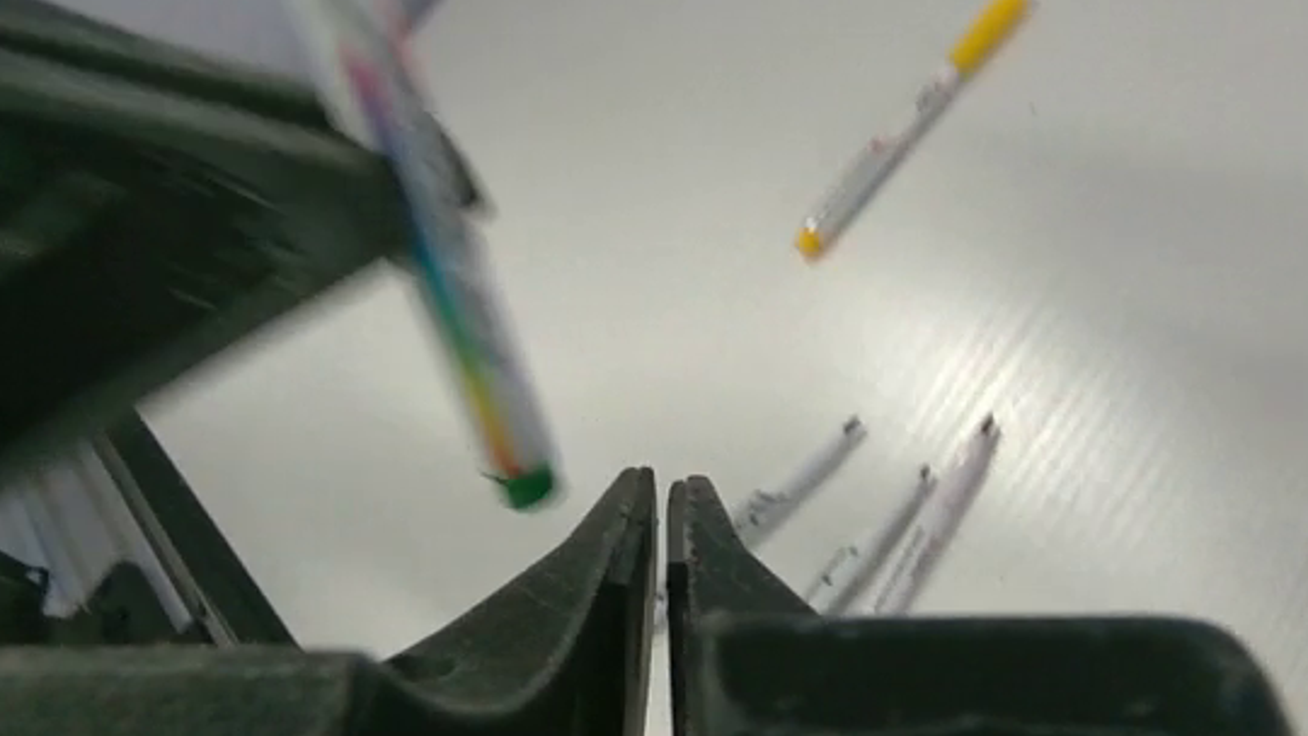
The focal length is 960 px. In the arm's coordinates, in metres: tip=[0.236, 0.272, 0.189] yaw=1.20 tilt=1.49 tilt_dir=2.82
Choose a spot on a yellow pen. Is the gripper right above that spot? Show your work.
Yellow pen: at (1008, 8)
Going straight down, the gripper lands at: (995, 726)
Gap right in the picture ≈ 0.059 m
Gap up in the picture ≈ 0.279 m
Picture right, in the arm's axes = (cos(yaw), sin(yaw)) = (cos(1.20), sin(1.20)) = (0.362, 0.932)
Picture up, in the arm's axes = (-sin(yaw), cos(yaw)) = (-0.932, 0.362)
Move = gap right · picture right + gap up · picture up = 0.059 · (0.362, 0.932) + 0.279 · (-0.932, 0.362) = (-0.239, 0.156) m
Target = tip + move = (0.236, 0.272) + (-0.239, 0.156) = (-0.003, 0.428) m
Length of the move = √((-0.239)² + 0.156²) = 0.285 m
Lined up (within 0.02 m)? 0.285 ≥ 0.02, so no
